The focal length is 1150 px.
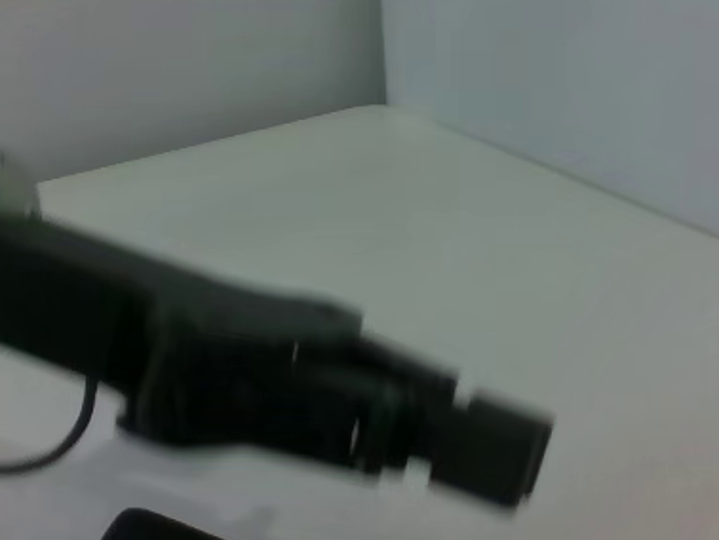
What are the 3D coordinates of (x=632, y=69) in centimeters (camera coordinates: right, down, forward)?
(14.9, -11.0, 63.4)

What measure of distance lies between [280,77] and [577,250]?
0.300 meters

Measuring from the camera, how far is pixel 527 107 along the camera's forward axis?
72.2 cm

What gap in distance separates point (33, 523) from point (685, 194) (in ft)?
1.259

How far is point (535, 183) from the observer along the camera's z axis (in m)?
0.712

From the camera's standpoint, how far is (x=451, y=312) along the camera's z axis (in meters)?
0.563

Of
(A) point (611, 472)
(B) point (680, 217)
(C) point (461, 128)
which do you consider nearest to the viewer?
(A) point (611, 472)

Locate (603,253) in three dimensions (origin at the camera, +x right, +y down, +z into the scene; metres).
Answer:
(0.129, -0.009, 0.616)

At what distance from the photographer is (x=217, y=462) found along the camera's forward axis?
1.498 ft

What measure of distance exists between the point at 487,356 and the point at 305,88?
0.376m

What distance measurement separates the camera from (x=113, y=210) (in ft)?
2.311

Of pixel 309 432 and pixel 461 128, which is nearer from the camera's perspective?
pixel 309 432

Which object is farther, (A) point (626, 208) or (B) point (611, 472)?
(A) point (626, 208)

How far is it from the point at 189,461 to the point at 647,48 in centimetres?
33.6

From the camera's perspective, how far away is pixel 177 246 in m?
0.652

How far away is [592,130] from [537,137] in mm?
54

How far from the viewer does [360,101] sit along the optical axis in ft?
2.864

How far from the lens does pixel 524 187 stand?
707 millimetres

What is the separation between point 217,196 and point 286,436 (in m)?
0.445

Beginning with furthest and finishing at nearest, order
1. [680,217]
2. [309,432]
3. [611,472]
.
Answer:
1. [680,217]
2. [611,472]
3. [309,432]

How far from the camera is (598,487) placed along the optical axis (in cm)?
43.5

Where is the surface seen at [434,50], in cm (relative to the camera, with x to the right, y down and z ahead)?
(5.2, -15.2, 79.3)

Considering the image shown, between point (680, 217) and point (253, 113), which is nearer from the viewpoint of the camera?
point (680, 217)
